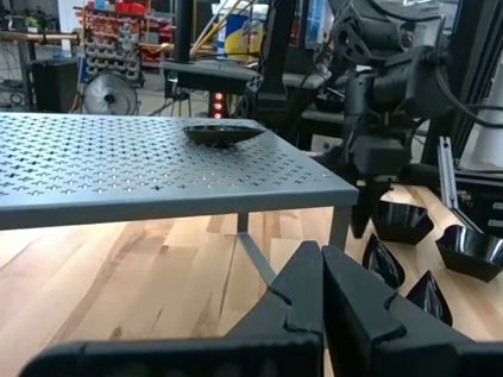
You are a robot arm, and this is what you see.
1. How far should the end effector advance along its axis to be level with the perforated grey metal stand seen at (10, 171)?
127 millimetres
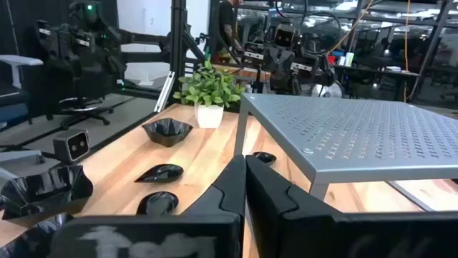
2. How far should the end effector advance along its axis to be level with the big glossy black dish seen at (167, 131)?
401 millimetres
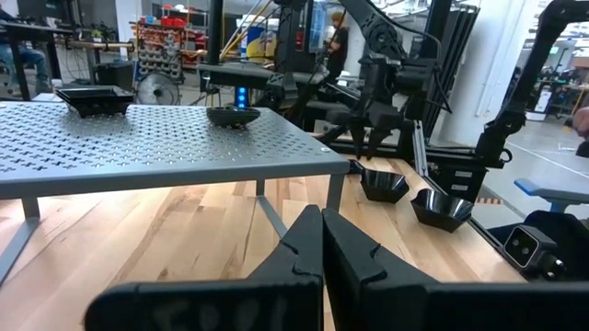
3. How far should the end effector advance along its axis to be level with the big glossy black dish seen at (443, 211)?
341 millimetres
